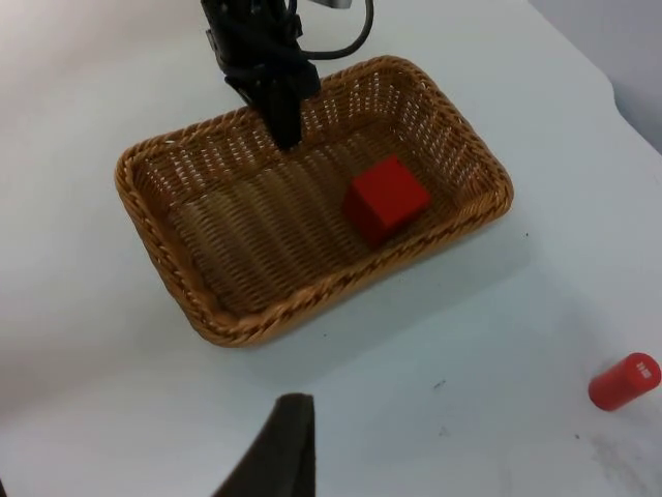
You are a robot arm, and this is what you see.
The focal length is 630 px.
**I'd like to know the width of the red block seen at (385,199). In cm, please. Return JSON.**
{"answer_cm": 6.5}

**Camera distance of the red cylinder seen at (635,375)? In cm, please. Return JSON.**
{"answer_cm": 46.4}

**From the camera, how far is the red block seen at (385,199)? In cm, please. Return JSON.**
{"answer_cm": 50.8}

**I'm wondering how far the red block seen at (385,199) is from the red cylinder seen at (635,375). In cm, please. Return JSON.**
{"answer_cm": 22.7}

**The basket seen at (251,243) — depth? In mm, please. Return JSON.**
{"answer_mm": 535}

